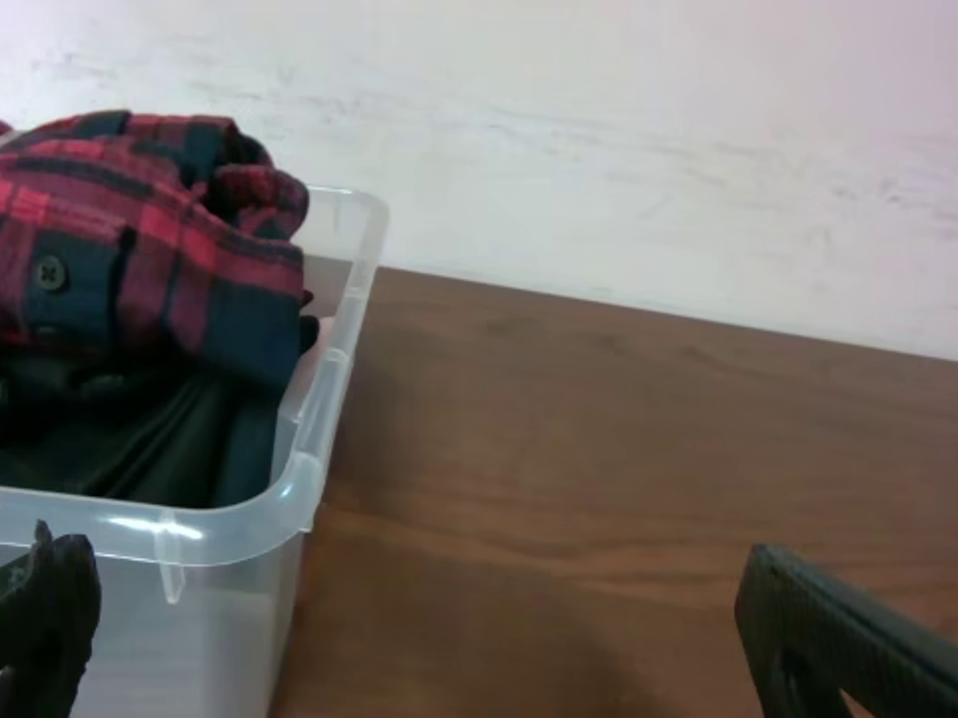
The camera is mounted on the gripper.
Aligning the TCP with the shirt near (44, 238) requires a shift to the left.
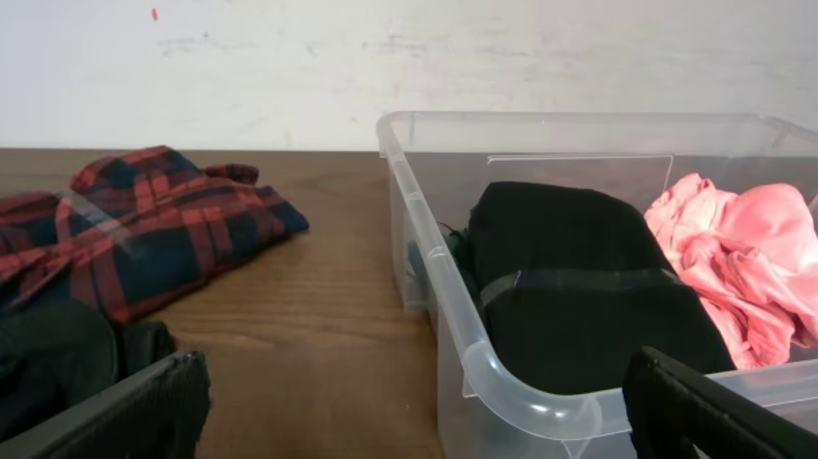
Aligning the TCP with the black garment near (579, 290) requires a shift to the right.
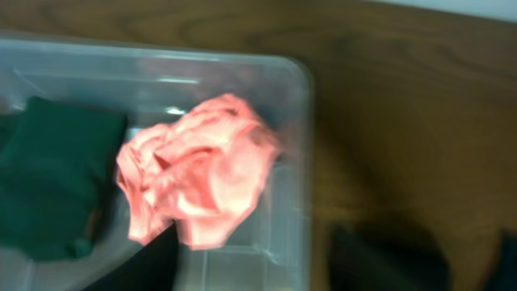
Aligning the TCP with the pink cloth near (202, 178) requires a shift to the left.
